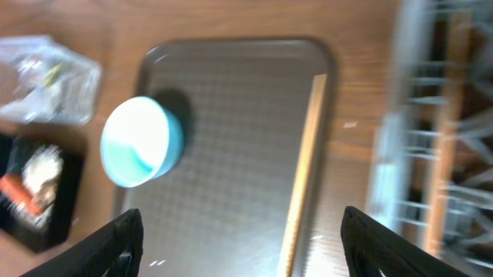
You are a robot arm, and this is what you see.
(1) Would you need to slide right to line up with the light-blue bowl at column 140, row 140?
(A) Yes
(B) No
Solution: B
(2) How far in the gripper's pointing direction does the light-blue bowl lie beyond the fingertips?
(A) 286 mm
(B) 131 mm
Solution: A
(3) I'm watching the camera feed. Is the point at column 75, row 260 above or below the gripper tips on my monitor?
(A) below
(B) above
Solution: A
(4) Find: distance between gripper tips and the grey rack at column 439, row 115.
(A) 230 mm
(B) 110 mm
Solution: A
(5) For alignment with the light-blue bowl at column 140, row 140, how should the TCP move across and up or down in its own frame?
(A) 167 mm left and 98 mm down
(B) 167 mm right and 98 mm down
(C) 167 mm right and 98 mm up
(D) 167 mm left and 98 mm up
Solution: A
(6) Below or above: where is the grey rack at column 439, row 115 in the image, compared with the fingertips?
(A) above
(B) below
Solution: A
